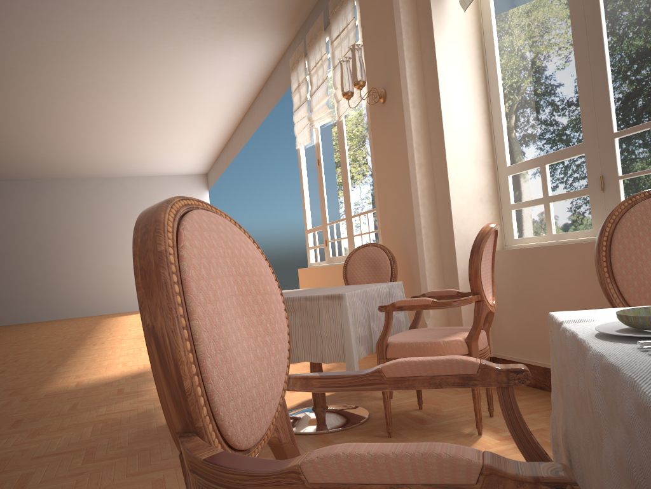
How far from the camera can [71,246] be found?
16211mm

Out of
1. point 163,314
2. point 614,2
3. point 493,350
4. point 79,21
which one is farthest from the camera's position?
point 79,21

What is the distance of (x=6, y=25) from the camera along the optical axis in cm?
671

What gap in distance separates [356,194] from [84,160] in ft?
34.5

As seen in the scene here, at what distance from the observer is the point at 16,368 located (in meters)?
6.19

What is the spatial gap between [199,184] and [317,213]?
11054mm

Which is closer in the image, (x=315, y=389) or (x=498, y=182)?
(x=315, y=389)

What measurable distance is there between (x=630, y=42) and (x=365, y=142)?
3133 mm

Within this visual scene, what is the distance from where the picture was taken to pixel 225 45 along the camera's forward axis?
25.9ft

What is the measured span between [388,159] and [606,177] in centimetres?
153

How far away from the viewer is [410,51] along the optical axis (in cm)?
370

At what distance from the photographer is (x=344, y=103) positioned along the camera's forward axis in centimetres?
588

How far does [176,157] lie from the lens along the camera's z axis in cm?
1481

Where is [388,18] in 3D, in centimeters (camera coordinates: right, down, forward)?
(43, -156, 379)

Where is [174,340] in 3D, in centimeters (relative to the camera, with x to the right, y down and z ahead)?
(-18, 10, 66)

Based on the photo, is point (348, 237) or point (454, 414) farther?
point (348, 237)

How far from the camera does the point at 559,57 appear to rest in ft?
9.99

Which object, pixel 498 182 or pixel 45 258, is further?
pixel 45 258

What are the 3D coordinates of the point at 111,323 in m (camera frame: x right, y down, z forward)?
(-4.68, 1.57, 12.35)

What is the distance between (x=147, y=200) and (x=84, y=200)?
5.73ft

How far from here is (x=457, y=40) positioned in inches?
142

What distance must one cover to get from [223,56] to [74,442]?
6.55 m

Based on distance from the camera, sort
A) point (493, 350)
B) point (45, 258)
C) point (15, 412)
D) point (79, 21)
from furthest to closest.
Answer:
point (45, 258) → point (79, 21) → point (15, 412) → point (493, 350)
